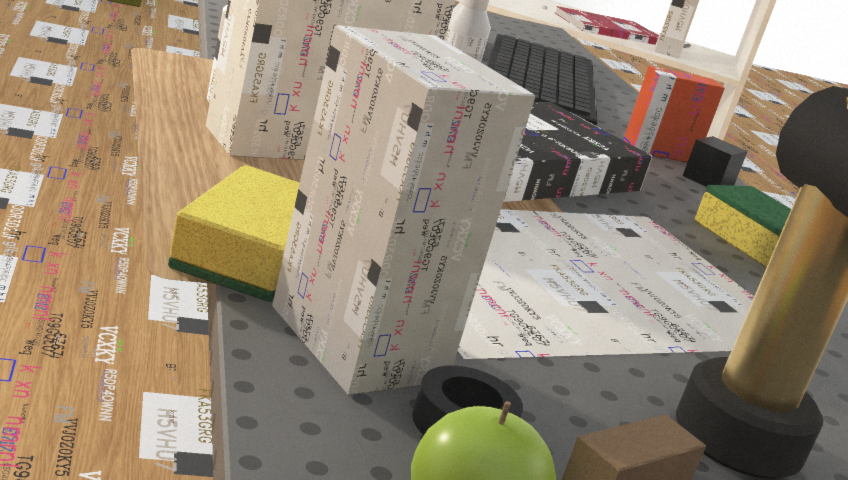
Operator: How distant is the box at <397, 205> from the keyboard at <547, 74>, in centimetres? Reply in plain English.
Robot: 78 centimeters
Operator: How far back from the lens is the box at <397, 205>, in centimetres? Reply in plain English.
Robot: Its depth is about 50 centimeters.
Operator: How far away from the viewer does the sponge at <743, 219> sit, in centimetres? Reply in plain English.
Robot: Its depth is about 89 centimeters.
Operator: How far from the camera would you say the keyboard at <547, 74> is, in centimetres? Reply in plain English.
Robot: It's 124 centimeters away.
